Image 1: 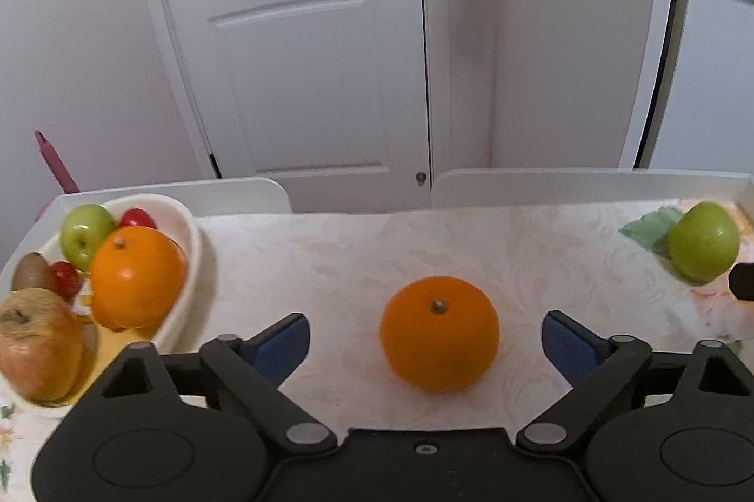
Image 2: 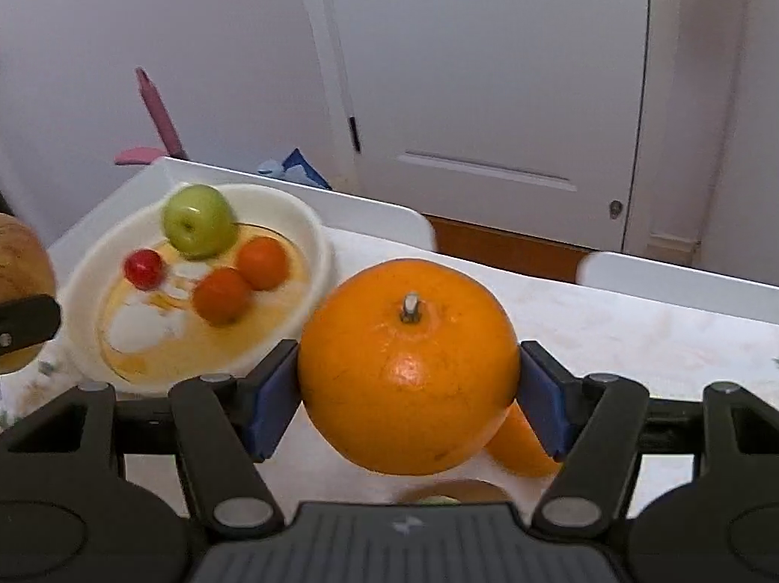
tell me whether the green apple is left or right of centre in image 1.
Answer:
right
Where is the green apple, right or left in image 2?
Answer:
left
